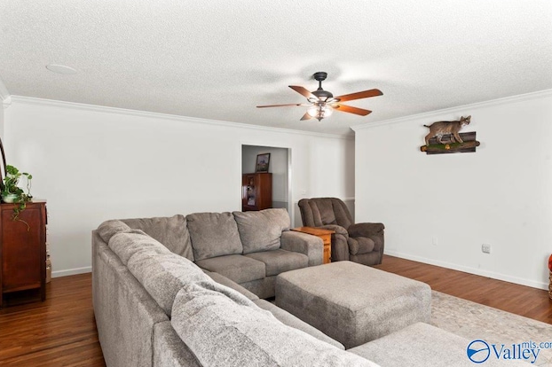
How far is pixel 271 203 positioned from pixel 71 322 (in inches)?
198

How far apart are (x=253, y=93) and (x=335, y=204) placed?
255 cm

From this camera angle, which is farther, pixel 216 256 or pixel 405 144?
pixel 405 144

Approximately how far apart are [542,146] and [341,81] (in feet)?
8.65

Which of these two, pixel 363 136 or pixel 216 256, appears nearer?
pixel 216 256

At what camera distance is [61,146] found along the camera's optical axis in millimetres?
4180

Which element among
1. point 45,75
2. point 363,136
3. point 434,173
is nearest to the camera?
point 45,75

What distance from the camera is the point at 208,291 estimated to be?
1.10 metres

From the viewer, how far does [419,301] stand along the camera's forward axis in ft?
7.92

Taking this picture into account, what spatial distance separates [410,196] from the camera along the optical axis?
524 cm

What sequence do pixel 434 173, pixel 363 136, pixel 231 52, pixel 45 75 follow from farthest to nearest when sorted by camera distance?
pixel 363 136
pixel 434 173
pixel 45 75
pixel 231 52

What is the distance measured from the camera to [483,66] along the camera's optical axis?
2.92m

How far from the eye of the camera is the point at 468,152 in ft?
14.7

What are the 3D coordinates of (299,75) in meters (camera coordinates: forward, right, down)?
(3.13, 0.23, -1.07)

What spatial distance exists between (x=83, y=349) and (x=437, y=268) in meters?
4.47

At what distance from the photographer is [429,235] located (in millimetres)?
4959

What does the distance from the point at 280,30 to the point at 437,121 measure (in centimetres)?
358

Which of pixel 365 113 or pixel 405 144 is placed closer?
pixel 365 113

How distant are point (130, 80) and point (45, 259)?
2091 mm

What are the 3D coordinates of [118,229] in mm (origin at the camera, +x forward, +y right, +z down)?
(2421, -1209, 351)

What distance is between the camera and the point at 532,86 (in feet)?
11.7

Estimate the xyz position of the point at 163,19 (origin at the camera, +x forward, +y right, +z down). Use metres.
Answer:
(2.06, -0.73, -1.07)

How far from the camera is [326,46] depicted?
8.07 feet
